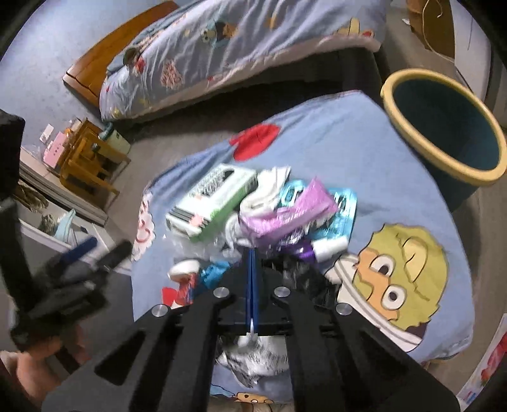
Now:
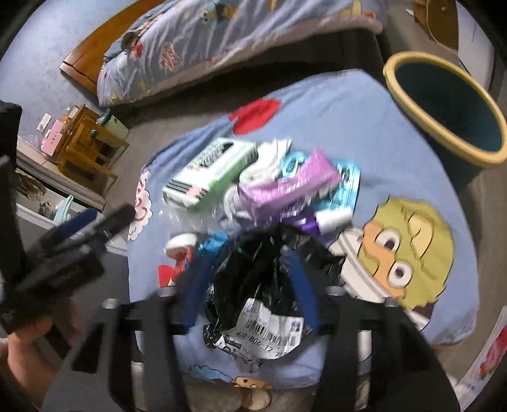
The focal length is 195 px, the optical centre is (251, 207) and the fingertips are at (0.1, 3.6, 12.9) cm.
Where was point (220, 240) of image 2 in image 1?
[222, 267]
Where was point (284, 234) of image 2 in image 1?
[285, 261]
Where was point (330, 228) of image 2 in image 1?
[326, 256]
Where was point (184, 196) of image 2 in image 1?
[187, 225]
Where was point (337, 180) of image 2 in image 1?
[334, 210]
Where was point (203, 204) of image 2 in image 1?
[205, 234]
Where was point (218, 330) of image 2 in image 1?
[220, 348]
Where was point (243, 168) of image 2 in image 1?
[243, 196]
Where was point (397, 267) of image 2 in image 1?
[391, 291]
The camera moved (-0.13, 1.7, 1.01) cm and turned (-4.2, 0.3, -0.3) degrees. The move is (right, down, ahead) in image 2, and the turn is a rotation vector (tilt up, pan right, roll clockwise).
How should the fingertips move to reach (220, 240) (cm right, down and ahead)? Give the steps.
Match in image 1: (222, 267)
Lens distortion: too large to triangulate
Depth by eye ≈ 21.0 cm
Right of the camera = (x − centre x) × depth ÷ focal length = (220 − 251) × 21.0 ÷ 195 = -3.3 cm
Down from the camera = (y − centre y) × depth ÷ focal length = (240 − 207) × 21.0 ÷ 195 = 3.6 cm
From the fingertips = (right, down, depth) − fingertips = (-3.3, 3.6, 21.0) − (0.1, 3.6, 12.9) = (-3.4, 0.0, 8.1) cm
Between the fingers? no
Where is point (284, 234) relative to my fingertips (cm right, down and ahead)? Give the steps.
Match in image 1: (285, 261)
Lens distortion: too large to triangulate
Depth by eye ≈ 15.5 cm
Right of the camera = (x − centre x) × depth ÷ focal length = (284 − 251) × 15.5 ÷ 195 = 2.6 cm
Down from the camera = (y − centre y) × depth ÷ focal length = (234 − 207) × 15.5 ÷ 195 = 2.1 cm
From the fingertips = (right, down, depth) − fingertips = (2.6, 2.1, 15.5) − (0.1, 3.6, 12.9) = (2.5, -1.5, 2.6) cm
Between the fingers? no
